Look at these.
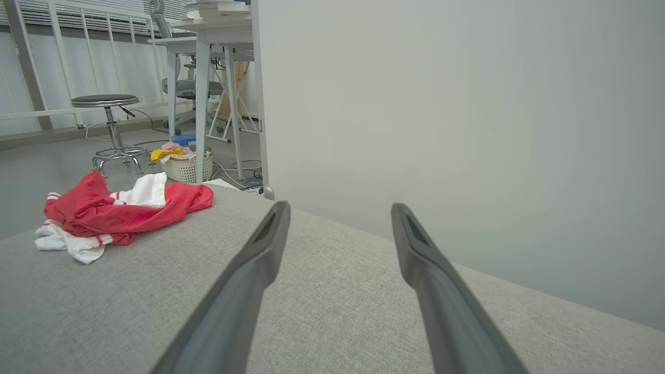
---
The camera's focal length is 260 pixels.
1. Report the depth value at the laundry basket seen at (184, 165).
Depth: 139.8 centimeters.
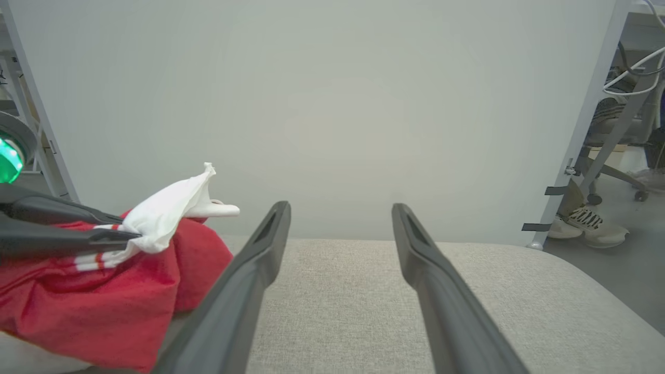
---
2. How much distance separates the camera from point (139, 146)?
Approximately 59.0 centimeters.
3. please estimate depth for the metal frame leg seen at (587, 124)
49.0 centimeters from the camera.
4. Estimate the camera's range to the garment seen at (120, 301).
The camera is 16.2 centimeters from the garment seen at (120, 301).
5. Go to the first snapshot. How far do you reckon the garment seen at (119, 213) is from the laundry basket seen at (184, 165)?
Straight line: 121.2 centimeters.
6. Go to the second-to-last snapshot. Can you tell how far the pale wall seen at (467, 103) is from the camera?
45.6 centimeters or so.
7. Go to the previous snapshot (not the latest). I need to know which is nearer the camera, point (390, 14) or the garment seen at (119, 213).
The garment seen at (119, 213) is closer.
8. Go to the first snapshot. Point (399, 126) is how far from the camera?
About 53.8 centimeters from the camera.
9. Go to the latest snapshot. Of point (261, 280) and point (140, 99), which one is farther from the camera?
Point (140, 99) lies farther out.
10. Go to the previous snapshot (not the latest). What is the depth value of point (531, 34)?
37.7 centimeters from the camera.
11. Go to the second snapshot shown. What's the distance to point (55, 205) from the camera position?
16.2 centimeters.
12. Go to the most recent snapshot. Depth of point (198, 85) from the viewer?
That's 52.1 centimeters.
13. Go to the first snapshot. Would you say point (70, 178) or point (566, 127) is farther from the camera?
Point (70, 178) is the more distant one.
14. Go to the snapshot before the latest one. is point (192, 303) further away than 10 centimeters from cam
yep
